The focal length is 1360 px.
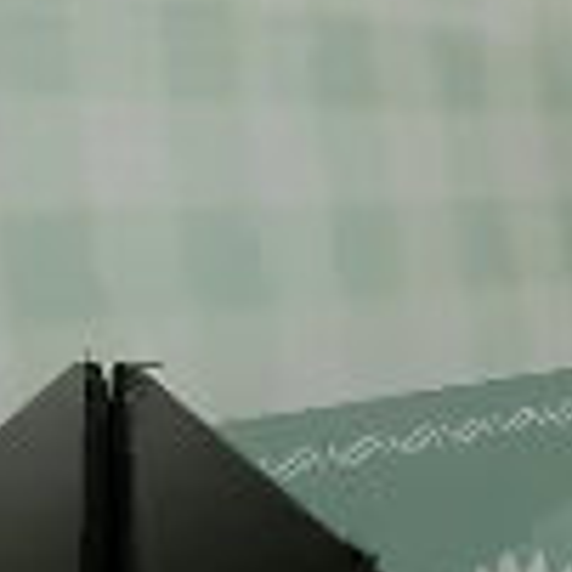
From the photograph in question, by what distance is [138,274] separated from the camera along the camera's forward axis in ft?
1.517

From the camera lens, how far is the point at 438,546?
55.0 centimetres

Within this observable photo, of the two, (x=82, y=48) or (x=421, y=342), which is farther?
(x=421, y=342)

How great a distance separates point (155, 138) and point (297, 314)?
0.290 feet

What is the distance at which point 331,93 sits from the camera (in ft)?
1.780

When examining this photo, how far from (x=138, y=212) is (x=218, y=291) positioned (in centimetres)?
4.3

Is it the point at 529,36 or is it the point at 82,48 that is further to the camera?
the point at 529,36

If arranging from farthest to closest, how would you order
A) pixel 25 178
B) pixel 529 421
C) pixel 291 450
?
pixel 529 421 > pixel 291 450 > pixel 25 178

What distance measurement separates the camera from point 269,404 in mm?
498

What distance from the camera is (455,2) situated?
1.993 ft

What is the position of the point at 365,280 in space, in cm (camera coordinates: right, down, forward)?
(3.1, -0.2, 54.2)

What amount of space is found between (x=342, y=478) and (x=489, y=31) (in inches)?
8.86

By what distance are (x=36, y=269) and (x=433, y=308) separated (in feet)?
0.640

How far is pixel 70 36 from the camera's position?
1.491 feet

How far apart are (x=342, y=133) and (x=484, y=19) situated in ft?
0.384

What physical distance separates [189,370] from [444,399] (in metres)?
0.135

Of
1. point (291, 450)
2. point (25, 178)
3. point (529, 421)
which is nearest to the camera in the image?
point (25, 178)

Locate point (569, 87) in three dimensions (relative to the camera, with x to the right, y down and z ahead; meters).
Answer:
(0.133, -0.094, 0.659)

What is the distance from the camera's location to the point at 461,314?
58.1 cm

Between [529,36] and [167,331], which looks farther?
[529,36]

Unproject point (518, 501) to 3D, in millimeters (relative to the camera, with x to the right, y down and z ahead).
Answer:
(96, 89, 589)

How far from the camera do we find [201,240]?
484 millimetres

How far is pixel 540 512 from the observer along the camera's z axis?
59.8cm
